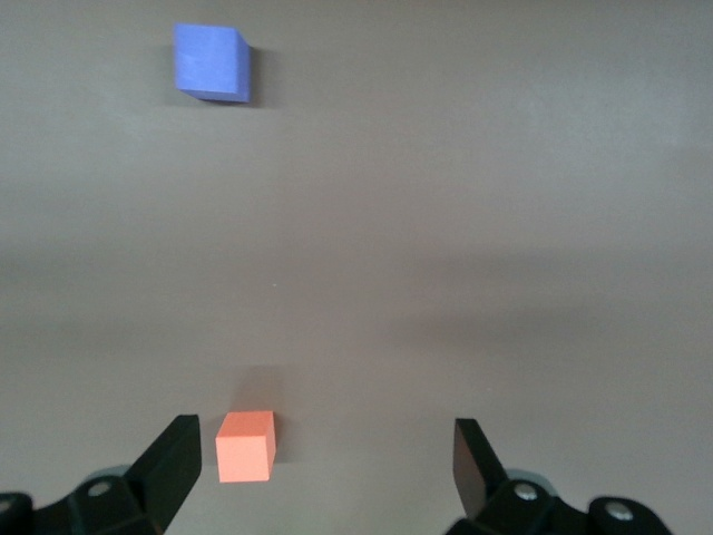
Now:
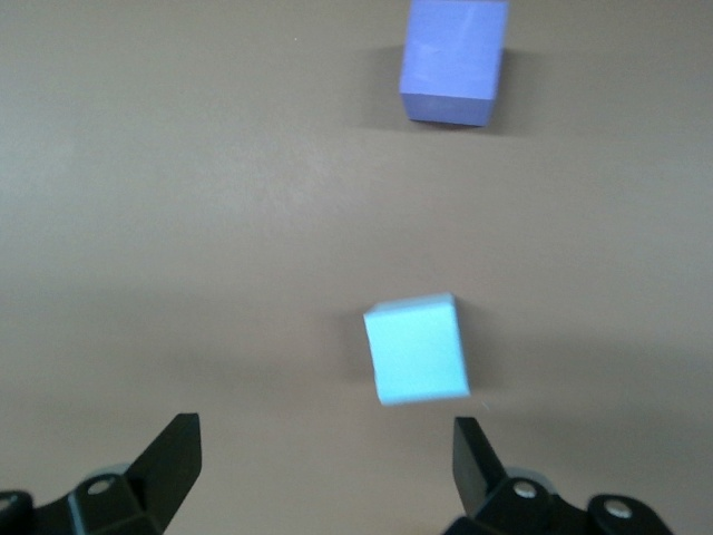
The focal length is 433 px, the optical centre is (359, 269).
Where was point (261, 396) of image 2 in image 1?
[122, 302]
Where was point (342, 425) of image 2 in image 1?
[184, 312]
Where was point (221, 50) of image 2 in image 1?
[36, 42]
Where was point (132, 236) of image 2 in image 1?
out of view
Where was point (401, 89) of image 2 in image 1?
[176, 86]
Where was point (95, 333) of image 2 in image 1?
out of view
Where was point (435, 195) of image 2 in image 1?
[222, 151]
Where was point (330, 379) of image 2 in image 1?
[170, 283]
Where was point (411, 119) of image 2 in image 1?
[197, 98]
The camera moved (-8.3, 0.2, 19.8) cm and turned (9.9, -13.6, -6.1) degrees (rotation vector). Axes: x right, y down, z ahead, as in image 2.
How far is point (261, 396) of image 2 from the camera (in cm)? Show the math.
Match in image 1: (122, 302)
Lens distortion: small
Without the rotation = (122, 302) rotated by (-9.9, 13.6, 6.1) degrees = (233, 354)
Parallax in y = 354 - 396 = -42 px
Pixels from centre = 354 - 269 = 85 px
Depth = (focal length · move down - pixels from centre · move ahead) / parallax = (433 · 0.2 - 85 · 19.8) / (-42) = (86.6 - 1683) / (-42) = -1596.4 / (-42) = 38.0 cm
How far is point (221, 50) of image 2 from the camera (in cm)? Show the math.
Match in image 1: (36, 42)
Lens distortion: small
Without the rotation = (36, 42) rotated by (-9.9, 13.6, 6.1) degrees = (206, 129)
Parallax in y = 129 - 50 = 79 px
Pixels from centre = 129 - 269 = -140 px
Depth = (focal length · move down - pixels from centre · move ahead) / parallax = (433 · 0.2 - (-140) · 19.8) / 79 = (86.6 - (-2772)) / 79 = 2858.6 / 79 = 36.2 cm
